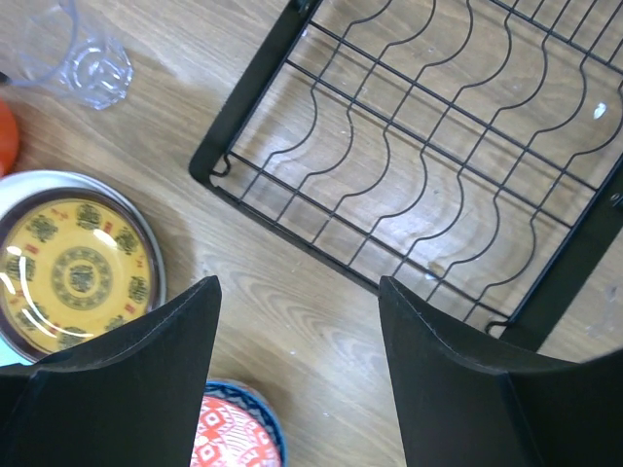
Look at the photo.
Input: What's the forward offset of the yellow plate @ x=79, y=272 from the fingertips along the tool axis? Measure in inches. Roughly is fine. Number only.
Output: 4
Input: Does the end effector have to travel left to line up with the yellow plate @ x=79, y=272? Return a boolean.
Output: true
